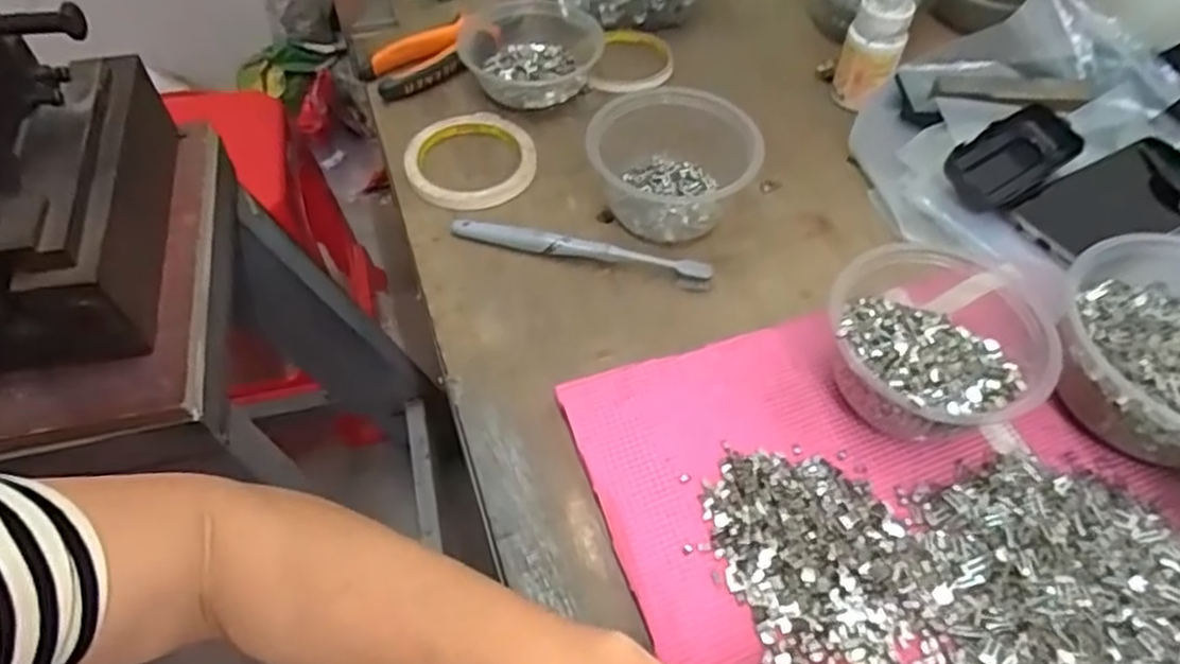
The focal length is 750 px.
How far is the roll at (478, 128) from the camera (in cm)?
56.4
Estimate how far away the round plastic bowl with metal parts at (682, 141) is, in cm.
51.6
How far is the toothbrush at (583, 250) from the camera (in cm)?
50.7
